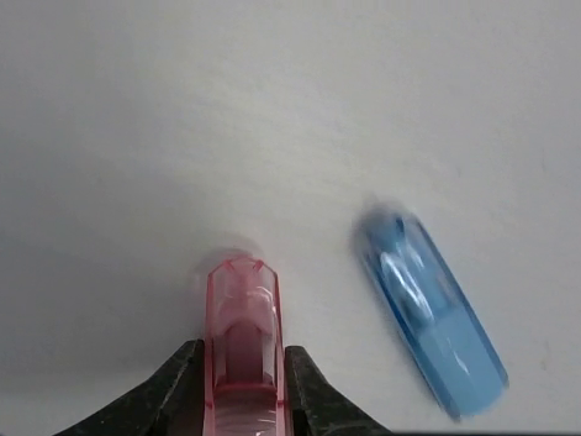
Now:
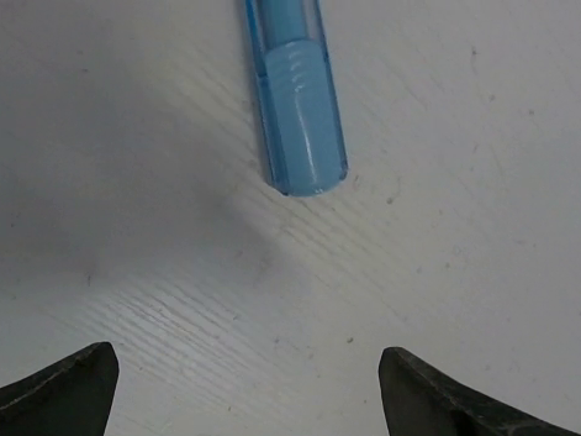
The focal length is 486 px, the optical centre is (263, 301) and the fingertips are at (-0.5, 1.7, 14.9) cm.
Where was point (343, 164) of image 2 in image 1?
[503, 376]
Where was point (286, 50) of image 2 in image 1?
[434, 323]
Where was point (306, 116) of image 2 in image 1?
[460, 354]
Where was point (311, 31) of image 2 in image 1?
[453, 300]
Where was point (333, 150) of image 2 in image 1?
[490, 369]
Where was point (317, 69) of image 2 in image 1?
[463, 322]
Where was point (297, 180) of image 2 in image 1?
[462, 399]
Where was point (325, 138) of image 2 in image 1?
[482, 366]
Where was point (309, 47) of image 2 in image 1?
[453, 312]
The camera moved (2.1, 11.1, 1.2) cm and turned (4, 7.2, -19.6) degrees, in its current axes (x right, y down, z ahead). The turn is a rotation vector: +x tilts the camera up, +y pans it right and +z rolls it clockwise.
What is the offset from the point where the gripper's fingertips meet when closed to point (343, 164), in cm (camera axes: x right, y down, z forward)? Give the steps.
Match in image 1: (503, 376)
Lens distortion: small
Without the rotation = (503, 376) rotated by (-4, -7.2, 19.6) degrees = (393, 470)
Shift in y = 470 − 164 = 306 px
Pixels from centre = 470 − 301 = 169 px
Depth = (focal length × move down − pixels from centre × move ahead) / shift = (486 × 11.1 − 169 × 1.2) / 306 = (5394.6 − 202.8) / 306 = 5191.8 / 306 = 17.0 cm
Right of the camera = (x − centre x) × depth / focal length = (343 − 263) × 17.0 / 486 = 2.8 cm
Down from the camera = (y − centre y) × depth / focal length = (164 − 301) × 17.0 / 486 = -4.8 cm
From the fingertips = (right, down, depth) − fingertips = (2.8, -4.8, 17.0) − (-0.5, 1.7, 14.9) = (3.3, -6.5, 2.1) cm
Is that point where the fingertips would close? no
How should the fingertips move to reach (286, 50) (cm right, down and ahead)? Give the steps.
Match in image 1: (434, 323)
Lens distortion: small
Without the rotation = (434, 323) rotated by (-4, -7.2, 19.6) degrees = (348, 400)
Shift in y = 400 − 50 = 350 px
Pixels from centre = 400 − 301 = 99 px
Depth = (focal length × move down − pixels from centre × move ahead) / shift = (486 × 11.1 − 99 × 1.2) / 350 = (5394.6 − 118.8) / 350 = 5275.8 / 350 = 15.1 cm
Right of the camera = (x − centre x) × depth / focal length = (286 − 263) × 15.1 / 486 = 0.7 cm
Down from the camera = (y − centre y) × depth / focal length = (50 − 301) × 15.1 / 486 = -7.8 cm
From the fingertips = (right, down, depth) − fingertips = (0.7, -7.8, 15.1) − (-0.5, 1.7, 14.9) = (1.2, -9.5, 0.2) cm
Is that point where the fingertips would close? no
